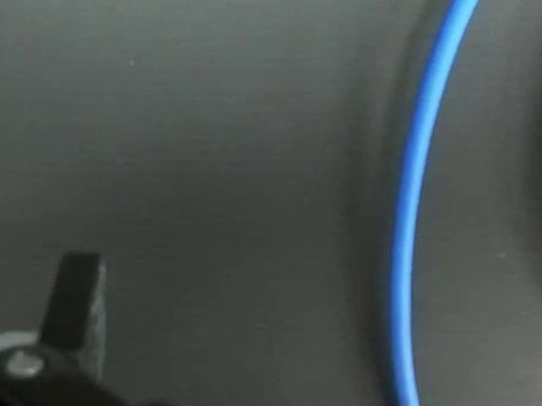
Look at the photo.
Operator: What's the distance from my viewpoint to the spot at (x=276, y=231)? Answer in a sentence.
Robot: Its depth is about 0.24 metres.
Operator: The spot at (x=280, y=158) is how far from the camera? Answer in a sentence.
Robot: It's about 0.23 metres away.
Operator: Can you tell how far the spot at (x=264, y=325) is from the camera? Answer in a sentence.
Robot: It's about 0.24 metres away.
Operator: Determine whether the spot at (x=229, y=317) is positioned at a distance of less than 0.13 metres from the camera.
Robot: Nope.
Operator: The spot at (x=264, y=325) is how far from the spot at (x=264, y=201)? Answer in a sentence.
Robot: I'd say 0.04 metres.
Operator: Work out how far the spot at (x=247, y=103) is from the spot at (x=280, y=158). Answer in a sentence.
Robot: I get 0.02 metres.
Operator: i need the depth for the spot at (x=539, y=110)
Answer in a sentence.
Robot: The depth is 0.23 metres.
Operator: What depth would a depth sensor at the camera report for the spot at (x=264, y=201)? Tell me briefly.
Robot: Close to 0.23 metres.
